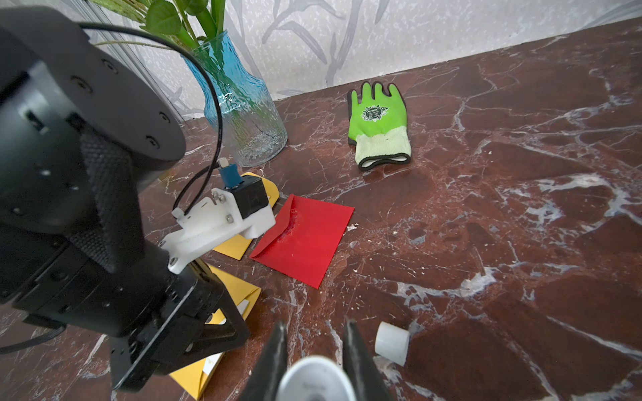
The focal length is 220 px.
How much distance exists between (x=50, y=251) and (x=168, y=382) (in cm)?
19.9

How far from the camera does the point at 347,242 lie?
0.273 meters

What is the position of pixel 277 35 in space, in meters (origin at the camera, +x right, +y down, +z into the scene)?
(-0.088, -0.387, 0.562)

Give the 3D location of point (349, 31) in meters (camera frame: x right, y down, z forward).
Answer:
(0.083, -0.360, 0.511)

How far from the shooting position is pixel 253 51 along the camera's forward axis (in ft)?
1.986

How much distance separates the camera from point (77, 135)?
0.082 m

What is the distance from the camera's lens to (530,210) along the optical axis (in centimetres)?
22.7

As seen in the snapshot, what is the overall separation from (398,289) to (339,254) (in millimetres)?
72

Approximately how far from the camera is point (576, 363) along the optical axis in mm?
154

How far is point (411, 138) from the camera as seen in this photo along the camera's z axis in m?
0.352

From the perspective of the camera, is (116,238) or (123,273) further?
(123,273)

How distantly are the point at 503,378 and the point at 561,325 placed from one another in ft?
0.192

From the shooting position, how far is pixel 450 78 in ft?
1.379

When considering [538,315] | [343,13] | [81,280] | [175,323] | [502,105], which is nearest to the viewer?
[81,280]

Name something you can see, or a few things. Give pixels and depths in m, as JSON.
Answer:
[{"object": "red envelope", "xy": [306, 240], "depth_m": 0.293}, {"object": "glue stick", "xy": [393, 344], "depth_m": 0.175}]

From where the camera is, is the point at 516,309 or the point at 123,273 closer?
the point at 123,273

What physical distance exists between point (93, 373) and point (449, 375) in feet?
1.284

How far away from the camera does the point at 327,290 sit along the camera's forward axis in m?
0.243
